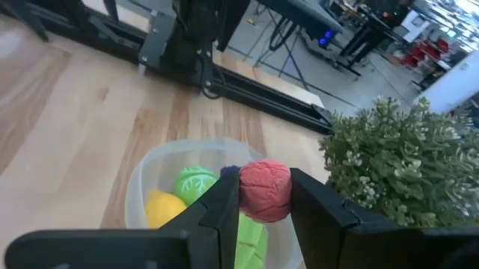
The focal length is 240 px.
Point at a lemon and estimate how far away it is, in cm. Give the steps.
Position in the image: (165, 205)
Edges: (146, 215), (174, 195)
Apparent size = √((174 − 146)² + (215 − 195)²) = 34 px
True size ≈ 2.9 cm
Depth = focal length × true size ÷ apparent size = 240 × 2.9 ÷ 34 = 20.5 cm
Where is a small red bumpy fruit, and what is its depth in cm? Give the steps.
Position in the image: (265, 175)
Edges: (265, 160), (265, 222)
Apparent size = 222 − 160 = 62 px
True size ≈ 2.5 cm
Depth = focal length × true size ÷ apparent size = 240 × 2.5 ÷ 62 = 9.7 cm
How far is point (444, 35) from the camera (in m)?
3.90
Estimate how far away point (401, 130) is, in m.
0.23
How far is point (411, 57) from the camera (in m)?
4.19
